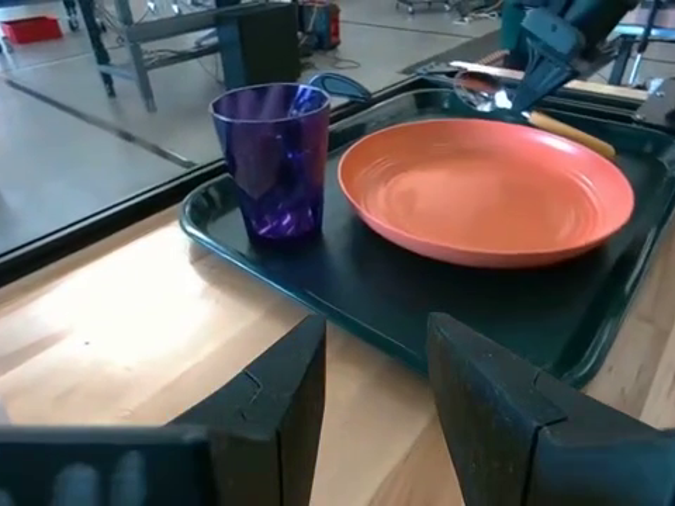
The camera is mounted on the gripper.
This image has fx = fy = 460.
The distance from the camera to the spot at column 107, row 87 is 146.7 inches.
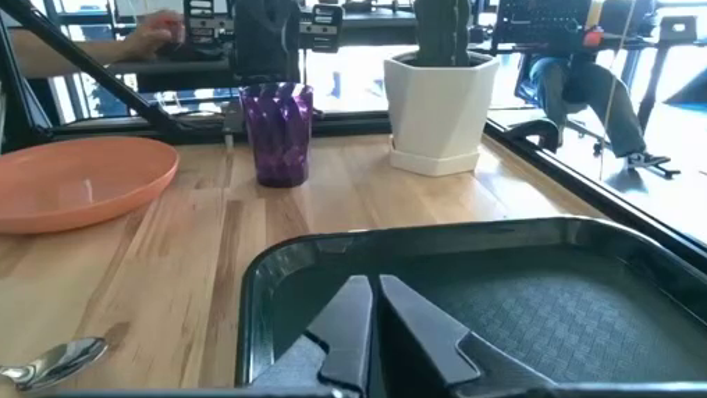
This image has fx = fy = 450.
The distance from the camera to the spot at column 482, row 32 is 101.9 inches.
